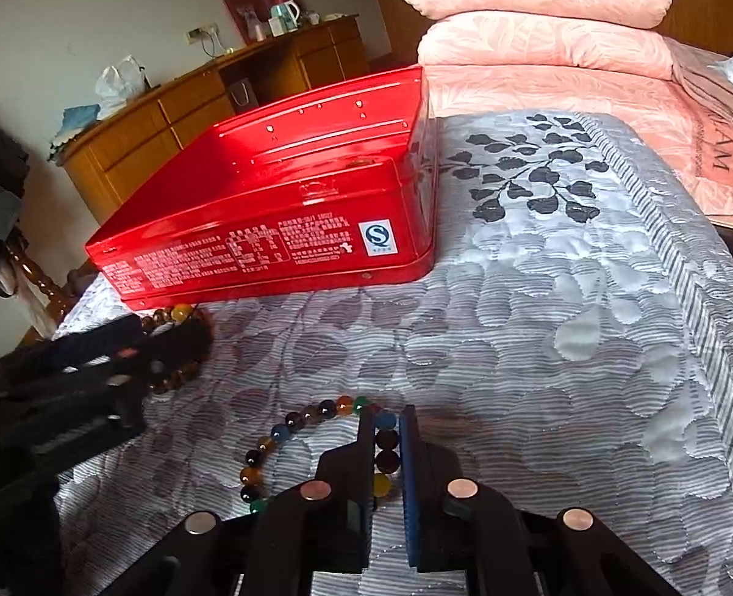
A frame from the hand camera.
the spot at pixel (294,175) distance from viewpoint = 35.7 cm
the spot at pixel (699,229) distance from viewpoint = 16.0 cm
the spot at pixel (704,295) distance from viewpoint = 13.0 cm
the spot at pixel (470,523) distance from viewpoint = 6.4 cm
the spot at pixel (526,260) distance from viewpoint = 18.1 cm
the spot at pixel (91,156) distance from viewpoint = 113.1 cm
